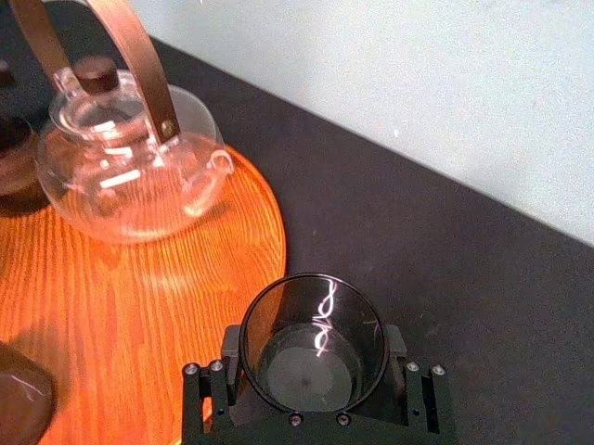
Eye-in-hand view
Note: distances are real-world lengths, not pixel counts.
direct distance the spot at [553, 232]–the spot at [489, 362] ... 14.1 cm.
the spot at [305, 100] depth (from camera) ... 42.1 cm.
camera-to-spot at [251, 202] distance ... 32.4 cm.
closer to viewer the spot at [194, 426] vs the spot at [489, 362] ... The spot at [194, 426].
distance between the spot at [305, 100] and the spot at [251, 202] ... 16.6 cm.
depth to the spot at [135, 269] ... 28.1 cm.
